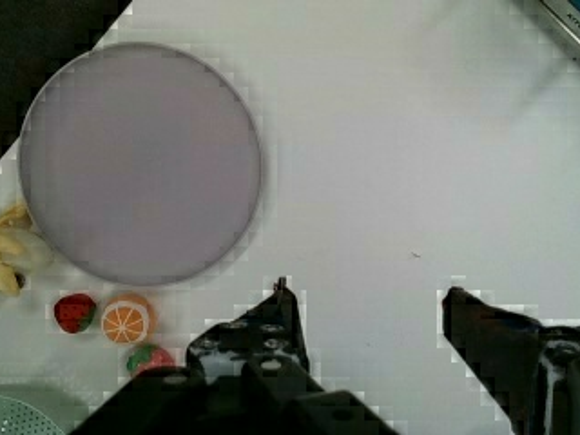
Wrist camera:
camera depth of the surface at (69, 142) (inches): 19.7
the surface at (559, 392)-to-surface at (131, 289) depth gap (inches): 15.6
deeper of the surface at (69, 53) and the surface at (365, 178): surface at (69, 53)
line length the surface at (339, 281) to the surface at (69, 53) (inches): 38.8
